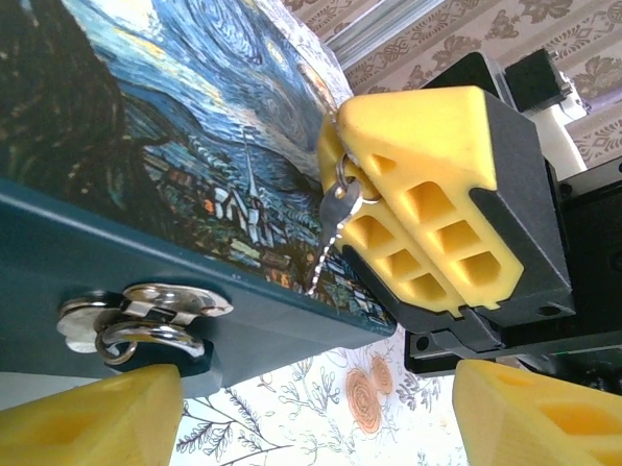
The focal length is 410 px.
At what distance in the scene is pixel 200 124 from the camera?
0.085 m

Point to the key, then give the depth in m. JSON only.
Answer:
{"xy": [339, 201], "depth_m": 0.103}

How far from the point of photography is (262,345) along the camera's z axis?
0.112 m

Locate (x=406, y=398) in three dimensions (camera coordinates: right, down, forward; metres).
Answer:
(0.070, 0.122, 0.299)

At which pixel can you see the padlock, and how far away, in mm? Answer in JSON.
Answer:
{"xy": [144, 333], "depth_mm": 74}

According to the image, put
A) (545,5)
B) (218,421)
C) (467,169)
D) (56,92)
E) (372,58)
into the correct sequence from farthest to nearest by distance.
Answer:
(372,58) > (545,5) > (218,421) > (467,169) > (56,92)

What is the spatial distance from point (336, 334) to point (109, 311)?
56mm

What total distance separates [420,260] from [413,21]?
654 mm

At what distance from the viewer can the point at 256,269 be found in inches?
3.09

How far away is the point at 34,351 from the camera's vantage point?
0.301 ft

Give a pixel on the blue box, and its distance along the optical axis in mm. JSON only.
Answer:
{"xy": [160, 116], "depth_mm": 75}

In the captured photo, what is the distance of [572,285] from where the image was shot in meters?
0.115

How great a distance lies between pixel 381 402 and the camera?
10.38 inches

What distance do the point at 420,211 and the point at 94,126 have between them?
0.072 metres

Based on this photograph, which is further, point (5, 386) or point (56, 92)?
point (5, 386)

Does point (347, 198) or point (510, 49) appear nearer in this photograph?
point (347, 198)

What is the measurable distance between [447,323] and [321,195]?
53mm

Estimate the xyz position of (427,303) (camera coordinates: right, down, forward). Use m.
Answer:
(0.033, 0.020, 0.116)

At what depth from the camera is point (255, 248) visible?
3.19 inches

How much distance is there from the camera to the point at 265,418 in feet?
0.560
